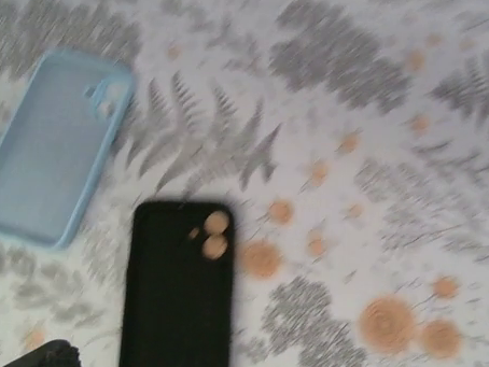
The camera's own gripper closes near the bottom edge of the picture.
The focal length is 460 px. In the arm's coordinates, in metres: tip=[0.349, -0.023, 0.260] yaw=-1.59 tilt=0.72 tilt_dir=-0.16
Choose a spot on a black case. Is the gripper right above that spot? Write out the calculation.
Black case: pixel (175, 308)
Where the gripper would land: (269, 337)
Error right in the image ≈ -0.068 m
Error up in the image ≈ 0.021 m
Image right, in the arm's axes = (cos(yaw), sin(yaw)) = (cos(-1.59), sin(-1.59)) = (-0.019, -1.000)
Image up, in the arm's axes = (-sin(yaw), cos(yaw)) = (1.000, -0.019)
Move = error right · image right + error up · image up = -0.068 · (-0.019, -1.000) + 0.021 · (1.000, -0.019) = (0.022, 0.068) m
Target = tip + move = (0.349, -0.023) + (0.022, 0.068) = (0.371, 0.045) m
Length of the move = √(0.022² + 0.068²) = 0.071 m
Lined up (within 0.02 m)? 0.071 ≥ 0.02, so no
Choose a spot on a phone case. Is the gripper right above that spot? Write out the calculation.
Phone case: pixel (51, 150)
Where the gripper would land: (269, 337)
Error right in the image ≈ -0.170 m
Error up in the image ≈ 0.139 m
Image right, in the arm's axes = (cos(yaw), sin(yaw)) = (cos(-1.59), sin(-1.59)) = (-0.019, -1.000)
Image up, in the arm's axes = (-sin(yaw), cos(yaw)) = (1.000, -0.019)
Move = error right · image right + error up · image up = -0.170 · (-0.019, -1.000) + 0.139 · (1.000, -0.019) = (0.142, 0.167) m
Target = tip + move = (0.349, -0.023) + (0.142, 0.167) = (0.491, 0.144) m
Length of the move = √(0.142² + 0.167²) = 0.219 m
Lined up (within 0.02 m)? 0.219 ≥ 0.02, so no
